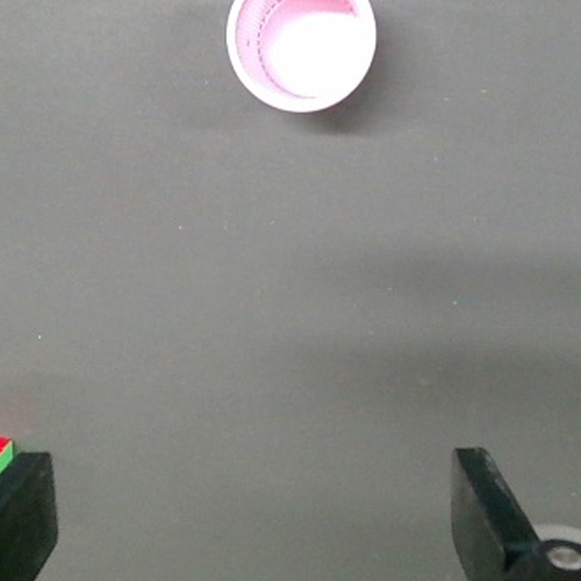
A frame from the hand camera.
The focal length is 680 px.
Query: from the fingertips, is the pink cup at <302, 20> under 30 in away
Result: Yes
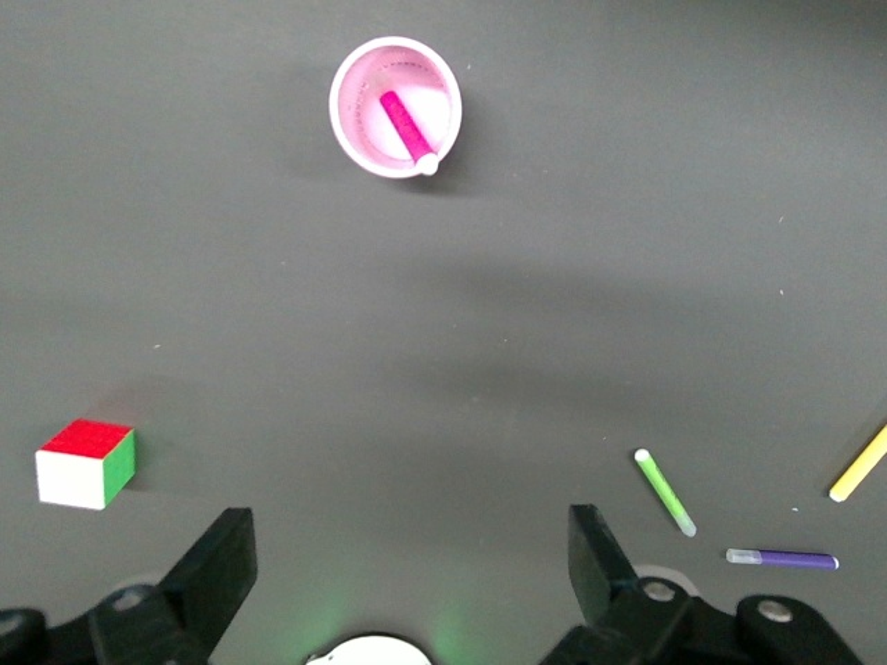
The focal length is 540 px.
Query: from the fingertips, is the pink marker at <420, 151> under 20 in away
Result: Yes
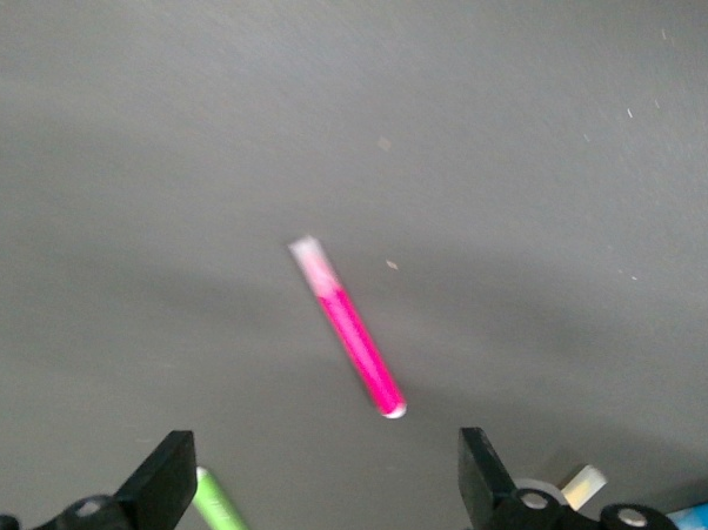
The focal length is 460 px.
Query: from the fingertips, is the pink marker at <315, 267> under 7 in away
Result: Yes
